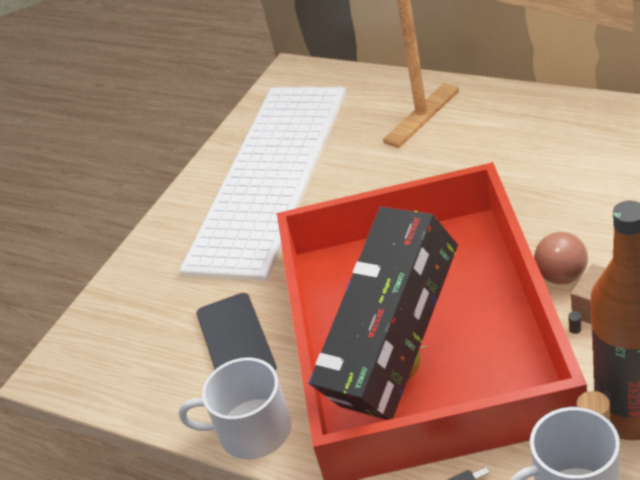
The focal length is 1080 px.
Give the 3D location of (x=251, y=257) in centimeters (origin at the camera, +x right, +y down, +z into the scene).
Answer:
(-9.4, 2.4, 149.4)

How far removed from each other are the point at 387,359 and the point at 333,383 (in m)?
0.064

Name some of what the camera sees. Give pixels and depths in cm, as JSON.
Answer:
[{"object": "phone", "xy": [233, 331], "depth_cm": 140.7}, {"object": "mug", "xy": [243, 397], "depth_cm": 131.4}]

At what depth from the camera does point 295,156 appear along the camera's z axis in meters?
1.644

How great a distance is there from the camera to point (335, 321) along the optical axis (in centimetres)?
120.4

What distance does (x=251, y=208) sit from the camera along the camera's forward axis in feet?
5.159

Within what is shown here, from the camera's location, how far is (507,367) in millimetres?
1284

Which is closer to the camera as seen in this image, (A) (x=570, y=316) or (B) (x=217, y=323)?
(A) (x=570, y=316)

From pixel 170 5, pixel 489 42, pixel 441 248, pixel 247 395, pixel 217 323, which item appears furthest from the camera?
pixel 170 5

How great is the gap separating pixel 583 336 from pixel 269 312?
40.5 cm

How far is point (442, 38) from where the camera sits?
1719mm

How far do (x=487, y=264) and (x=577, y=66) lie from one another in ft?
1.335

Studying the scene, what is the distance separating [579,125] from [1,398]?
35.43 inches

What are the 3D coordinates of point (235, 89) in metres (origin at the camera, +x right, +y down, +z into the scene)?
(-0.258, -0.459, 3.305)

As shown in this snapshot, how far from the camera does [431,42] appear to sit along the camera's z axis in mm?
1735

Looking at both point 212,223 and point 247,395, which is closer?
point 247,395

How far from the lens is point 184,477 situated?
225.6 centimetres

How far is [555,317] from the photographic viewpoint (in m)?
1.231
